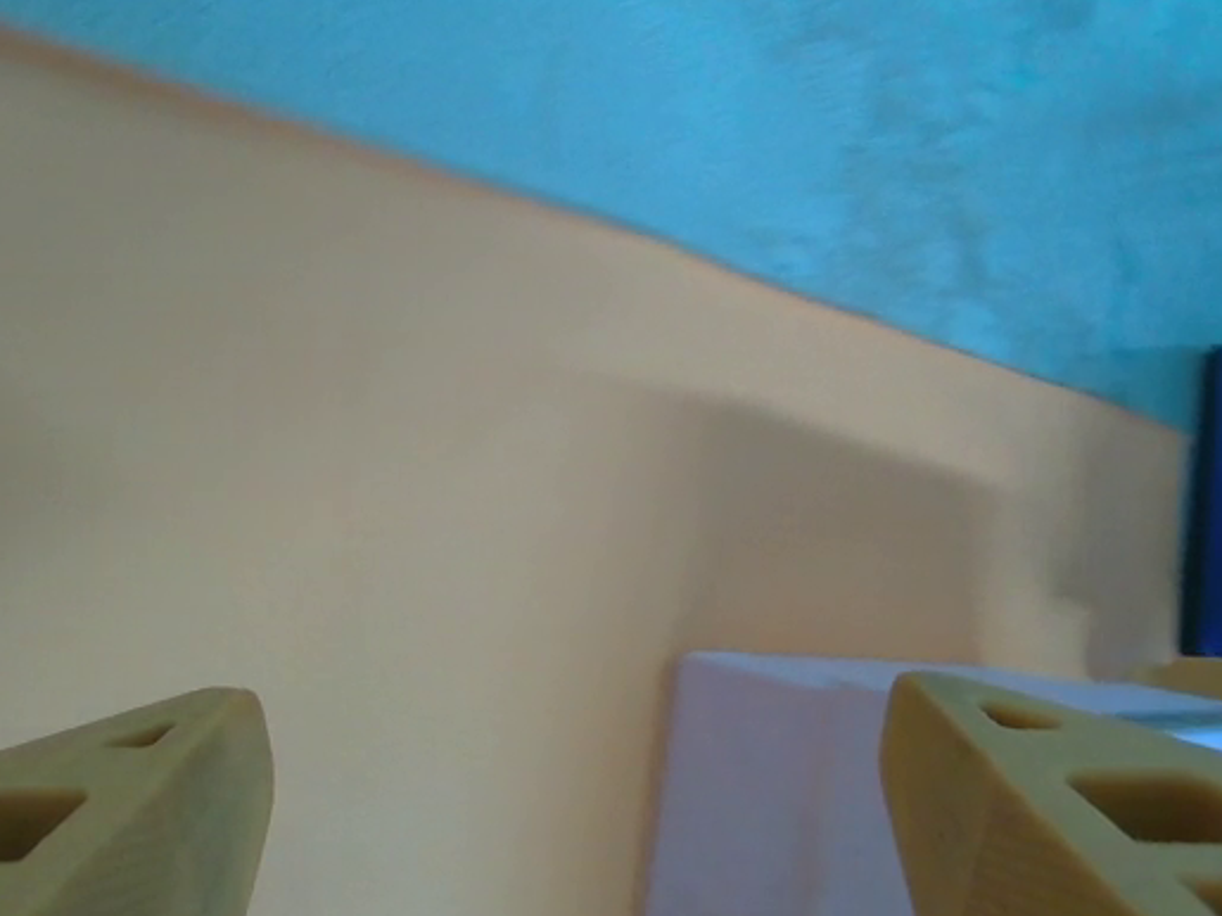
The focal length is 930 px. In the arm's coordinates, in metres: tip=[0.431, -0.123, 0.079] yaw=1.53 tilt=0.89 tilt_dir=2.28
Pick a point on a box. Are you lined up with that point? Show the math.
Box: at (784, 815)
Going straight down, the gripper lands at: (298, 638)
Offset right in the picture ≈ 0.073 m
Offset up in the picture ≈ -0.033 m
Picture right, in the arm's axes = (cos(yaw), sin(yaw)) = (cos(1.53), sin(1.53)) = (0.041, 0.999)
Picture up, in the arm's axes = (-sin(yaw), cos(yaw)) = (-0.999, 0.041)
Move = offset right × picture right + offset up × picture up = 0.073 × (0.041, 0.999) + (-0.033) × (-0.999, 0.041) = (0.036, 0.072) m
Goal = tip + move = (0.431, -0.123) + (0.036, 0.072) = (0.467, -0.051) m
Length of the move = √(0.036² + 0.072²) = 0.080 m
Lined up (within 0.02 m)? 0.080 ≥ 0.02, so no
